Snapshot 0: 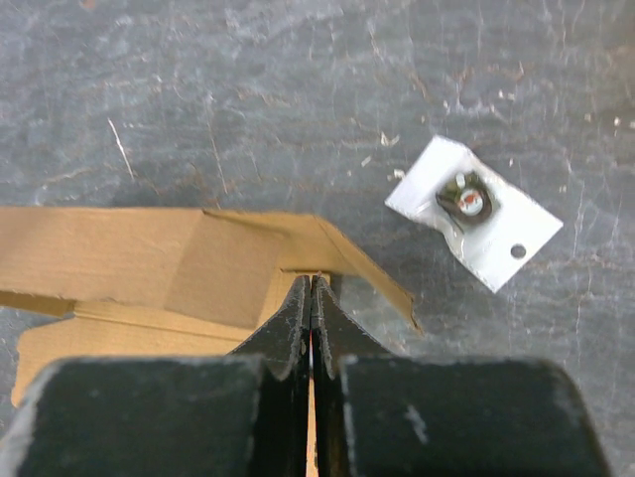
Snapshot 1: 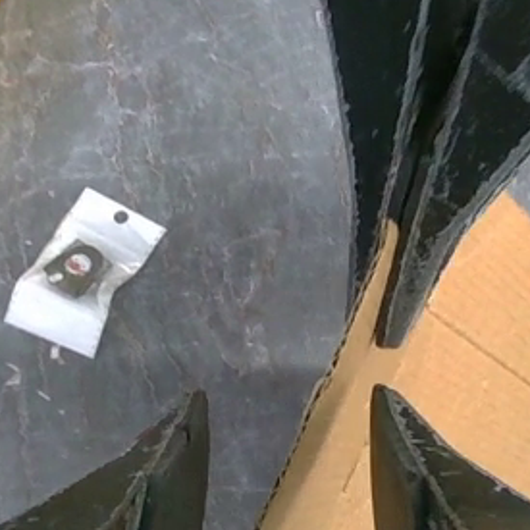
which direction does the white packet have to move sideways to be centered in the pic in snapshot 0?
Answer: Left
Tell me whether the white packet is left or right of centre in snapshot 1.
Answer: Left
